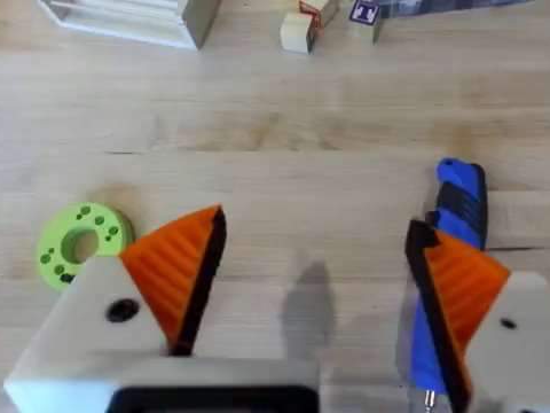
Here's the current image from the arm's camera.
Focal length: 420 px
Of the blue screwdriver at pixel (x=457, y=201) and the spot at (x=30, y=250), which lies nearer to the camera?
The blue screwdriver at pixel (x=457, y=201)
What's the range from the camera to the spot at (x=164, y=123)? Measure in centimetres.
47.2 centimetres
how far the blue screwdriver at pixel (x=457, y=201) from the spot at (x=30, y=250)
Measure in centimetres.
42.2 centimetres
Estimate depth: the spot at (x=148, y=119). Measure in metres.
0.476 metres
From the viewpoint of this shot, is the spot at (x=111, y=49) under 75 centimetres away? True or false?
True
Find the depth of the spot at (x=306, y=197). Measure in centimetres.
42.1 centimetres
